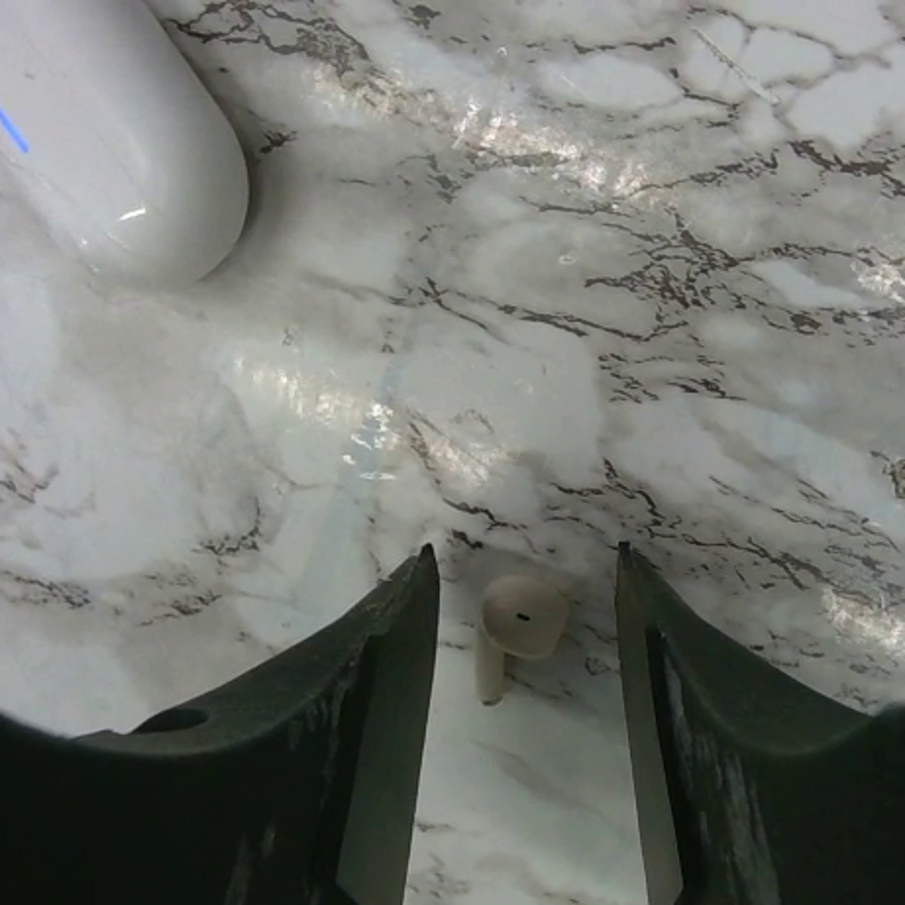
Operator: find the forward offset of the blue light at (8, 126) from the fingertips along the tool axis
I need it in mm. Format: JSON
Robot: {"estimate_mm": 49}
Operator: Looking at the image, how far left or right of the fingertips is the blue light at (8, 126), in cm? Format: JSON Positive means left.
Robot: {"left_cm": 8.7}
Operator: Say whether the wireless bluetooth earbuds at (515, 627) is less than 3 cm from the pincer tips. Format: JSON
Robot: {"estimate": true}
